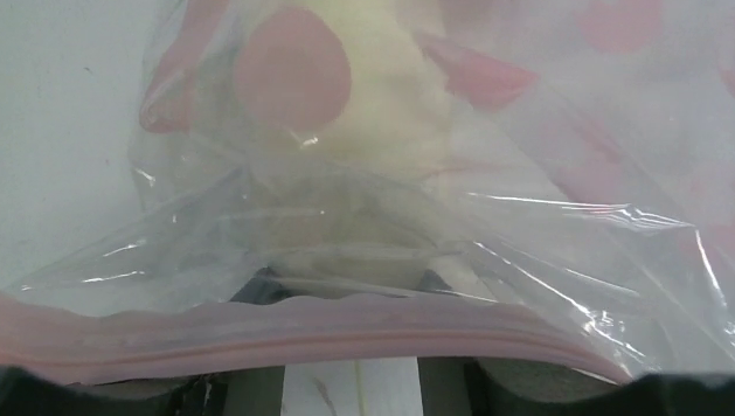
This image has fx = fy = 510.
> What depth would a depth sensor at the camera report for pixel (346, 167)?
Its depth is about 18.4 cm.
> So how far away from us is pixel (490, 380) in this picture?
Its depth is about 6.9 cm.
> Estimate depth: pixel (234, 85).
Roughly 18.6 cm from the viewpoint.
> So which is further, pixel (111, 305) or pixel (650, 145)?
My answer is pixel (650, 145).
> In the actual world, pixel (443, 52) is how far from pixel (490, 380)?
roughly 15.9 cm
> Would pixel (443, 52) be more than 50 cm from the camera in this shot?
No.
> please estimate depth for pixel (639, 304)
It's roughly 20.7 cm from the lens.
